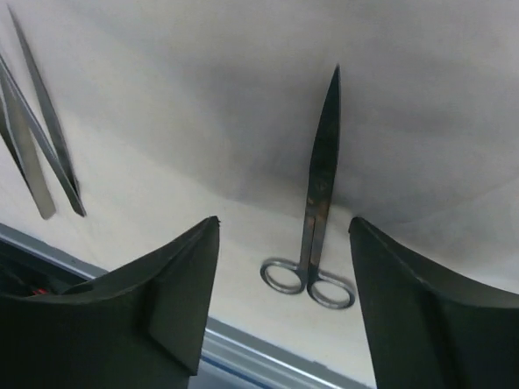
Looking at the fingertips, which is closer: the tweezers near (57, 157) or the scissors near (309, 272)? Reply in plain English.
The scissors.
